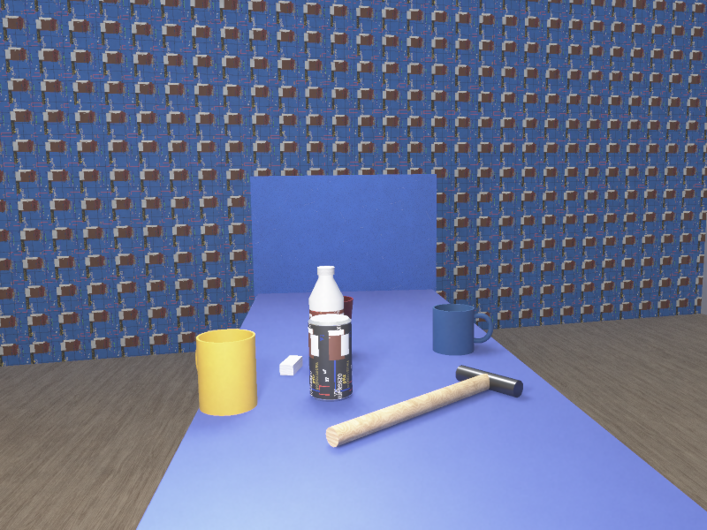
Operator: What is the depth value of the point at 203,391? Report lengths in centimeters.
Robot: 85.1 cm
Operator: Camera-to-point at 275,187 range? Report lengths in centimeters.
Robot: 181.4 cm
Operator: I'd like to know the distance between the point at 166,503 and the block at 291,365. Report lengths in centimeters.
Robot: 42.6 cm
